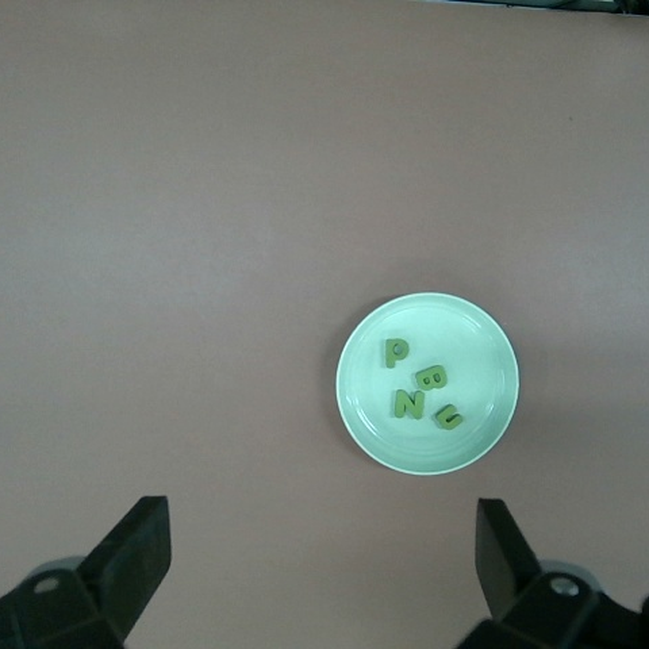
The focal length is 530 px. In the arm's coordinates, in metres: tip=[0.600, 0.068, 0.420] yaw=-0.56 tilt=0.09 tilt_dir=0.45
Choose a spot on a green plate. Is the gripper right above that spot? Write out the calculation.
Green plate: at (398, 419)
Where the gripper would land: (330, 379)
Offset right in the picture: about 0.075 m
Offset up in the picture: about -0.048 m
Picture right, in the arm's axes = (cos(yaw), sin(yaw)) = (cos(-0.56), sin(-0.56)) = (0.847, -0.531)
Picture up, in the arm's axes = (-sin(yaw), cos(yaw)) = (0.531, 0.847)
Move = offset right * picture right + offset up * picture up = 0.075 * (0.847, -0.531) + (-0.048) * (0.531, 0.847) = (0.038, -0.080) m
Target = tip + move = (0.600, 0.068) + (0.038, -0.080) = (0.638, -0.012) m
Distance to move = sqrt(0.038^2 + (-0.080)^2) = 0.089 m
Lined up (within 0.02 m)? 0.089 >= 0.02, so no
